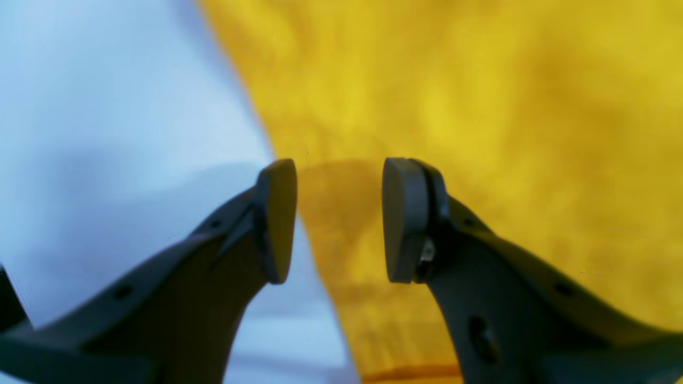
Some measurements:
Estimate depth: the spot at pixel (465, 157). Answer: Approximately 12.5 cm.
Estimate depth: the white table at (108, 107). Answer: Approximately 17.3 cm.
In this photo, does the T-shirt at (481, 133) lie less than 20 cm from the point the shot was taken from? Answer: Yep.
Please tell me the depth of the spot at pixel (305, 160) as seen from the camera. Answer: Approximately 14.5 cm.
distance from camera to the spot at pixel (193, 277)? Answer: Approximately 6.5 cm.
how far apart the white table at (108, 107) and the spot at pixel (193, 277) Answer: Approximately 16.9 cm.
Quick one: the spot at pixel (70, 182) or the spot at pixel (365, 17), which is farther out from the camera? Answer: The spot at pixel (70, 182).
